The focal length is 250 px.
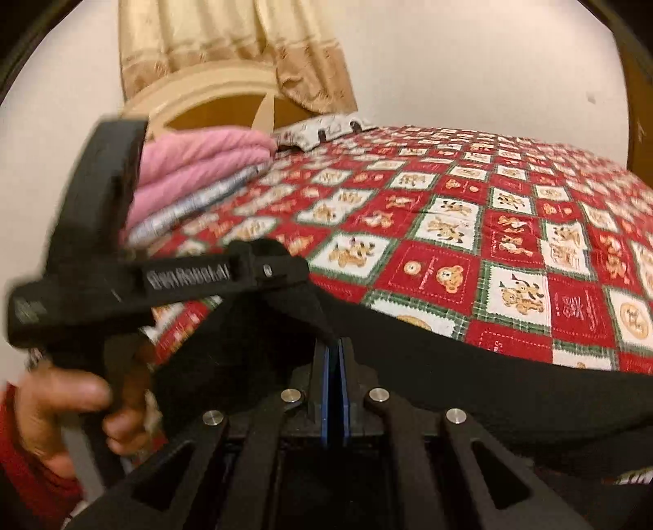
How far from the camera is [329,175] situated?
23.10 inches

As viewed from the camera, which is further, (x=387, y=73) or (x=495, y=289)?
(x=387, y=73)

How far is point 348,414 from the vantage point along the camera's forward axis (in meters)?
0.074

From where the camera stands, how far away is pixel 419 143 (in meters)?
0.754

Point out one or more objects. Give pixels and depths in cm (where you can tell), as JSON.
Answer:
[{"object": "pants", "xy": [449, 366], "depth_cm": 15.0}, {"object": "blanket", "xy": [196, 163], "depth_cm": 66.3}, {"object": "curtain", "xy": [227, 45]}]

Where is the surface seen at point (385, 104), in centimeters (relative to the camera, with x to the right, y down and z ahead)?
(50.5, -157.6, 180.5)

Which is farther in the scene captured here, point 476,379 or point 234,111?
point 234,111

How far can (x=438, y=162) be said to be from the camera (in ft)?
1.774

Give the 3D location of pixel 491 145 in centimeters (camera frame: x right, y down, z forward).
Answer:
(58.0, -48.1, 65.7)

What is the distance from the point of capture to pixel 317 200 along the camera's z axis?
465 millimetres

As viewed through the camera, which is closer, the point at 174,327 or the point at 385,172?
the point at 174,327

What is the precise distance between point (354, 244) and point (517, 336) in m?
0.220

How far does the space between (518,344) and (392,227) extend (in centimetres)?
22.7

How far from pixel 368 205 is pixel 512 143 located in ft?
2.804

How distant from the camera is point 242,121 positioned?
1.079m

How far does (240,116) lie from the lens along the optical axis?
106.0cm

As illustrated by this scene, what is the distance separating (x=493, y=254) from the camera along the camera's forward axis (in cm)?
24.4

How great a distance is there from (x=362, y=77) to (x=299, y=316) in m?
2.466
